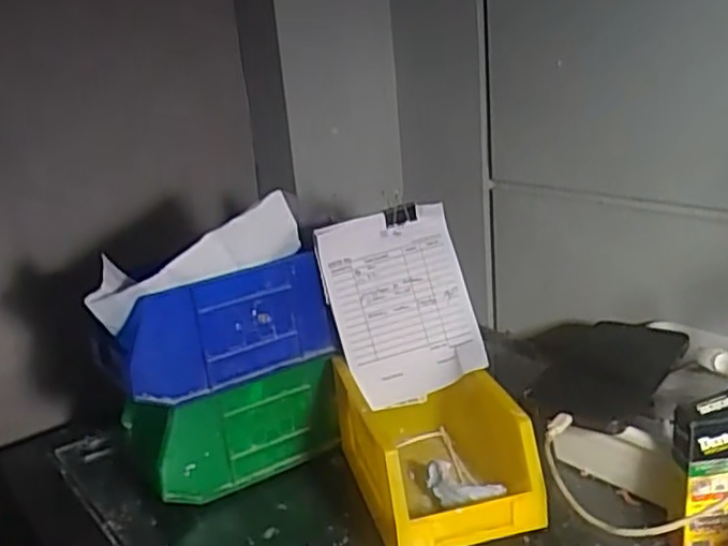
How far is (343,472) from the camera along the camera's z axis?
585 mm

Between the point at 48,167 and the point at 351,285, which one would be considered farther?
the point at 48,167

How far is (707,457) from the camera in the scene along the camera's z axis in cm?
43.1

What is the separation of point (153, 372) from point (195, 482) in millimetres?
103

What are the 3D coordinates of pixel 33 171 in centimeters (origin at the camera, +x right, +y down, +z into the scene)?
(-31.6, -9.7, 72.0)

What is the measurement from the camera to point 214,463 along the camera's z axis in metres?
0.555

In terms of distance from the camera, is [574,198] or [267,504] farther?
[574,198]

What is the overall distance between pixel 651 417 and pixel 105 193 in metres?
0.532

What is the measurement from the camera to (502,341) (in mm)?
797

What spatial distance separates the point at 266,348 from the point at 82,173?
294 mm

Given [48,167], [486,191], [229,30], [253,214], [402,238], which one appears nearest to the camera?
[253,214]

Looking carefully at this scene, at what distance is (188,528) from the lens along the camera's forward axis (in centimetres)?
53.6

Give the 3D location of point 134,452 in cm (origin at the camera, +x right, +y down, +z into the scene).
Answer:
(-18.9, 14.8, 61.0)

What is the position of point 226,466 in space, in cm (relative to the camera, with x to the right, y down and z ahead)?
(-10.4, 14.7, 56.2)

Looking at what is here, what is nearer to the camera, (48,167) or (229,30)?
(229,30)

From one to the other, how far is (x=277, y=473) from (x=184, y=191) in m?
0.313

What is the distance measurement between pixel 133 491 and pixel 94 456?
0.283 ft

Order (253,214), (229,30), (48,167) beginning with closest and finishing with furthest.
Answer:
(253,214) < (229,30) < (48,167)

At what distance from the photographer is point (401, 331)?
56.8cm

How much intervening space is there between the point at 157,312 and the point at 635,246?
428mm

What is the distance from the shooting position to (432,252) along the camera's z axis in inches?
22.48

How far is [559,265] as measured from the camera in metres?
0.748

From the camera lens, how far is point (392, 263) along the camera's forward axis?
56.8 centimetres
